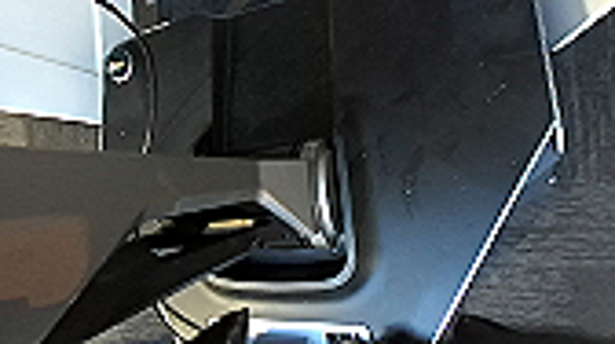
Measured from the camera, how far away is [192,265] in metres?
0.180

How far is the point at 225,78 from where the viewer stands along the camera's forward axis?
507 millimetres

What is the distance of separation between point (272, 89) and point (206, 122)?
110mm

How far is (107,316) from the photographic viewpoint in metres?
0.131

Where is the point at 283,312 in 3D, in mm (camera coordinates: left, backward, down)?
(19, -395, 171)

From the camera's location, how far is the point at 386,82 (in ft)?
1.292

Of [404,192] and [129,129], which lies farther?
[129,129]

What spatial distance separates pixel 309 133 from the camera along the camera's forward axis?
447mm

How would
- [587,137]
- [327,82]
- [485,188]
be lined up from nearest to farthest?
1. [485,188]
2. [327,82]
3. [587,137]

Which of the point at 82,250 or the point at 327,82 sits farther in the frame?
the point at 327,82

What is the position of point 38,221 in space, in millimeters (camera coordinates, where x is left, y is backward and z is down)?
(84, -103, 15)

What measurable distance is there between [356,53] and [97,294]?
382 mm

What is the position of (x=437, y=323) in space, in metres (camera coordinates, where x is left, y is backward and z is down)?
(-0.151, -0.346, 0.162)

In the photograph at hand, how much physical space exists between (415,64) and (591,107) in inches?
15.06

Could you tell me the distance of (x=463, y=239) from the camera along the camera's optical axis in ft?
1.139

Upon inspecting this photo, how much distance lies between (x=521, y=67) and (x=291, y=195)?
0.953 ft

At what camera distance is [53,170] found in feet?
0.353

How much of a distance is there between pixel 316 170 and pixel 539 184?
266 mm

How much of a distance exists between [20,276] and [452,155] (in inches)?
14.64

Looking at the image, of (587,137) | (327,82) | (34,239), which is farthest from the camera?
(587,137)

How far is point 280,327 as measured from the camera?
39.6cm

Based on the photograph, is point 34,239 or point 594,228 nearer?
point 34,239

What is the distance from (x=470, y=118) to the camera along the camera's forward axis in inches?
14.08
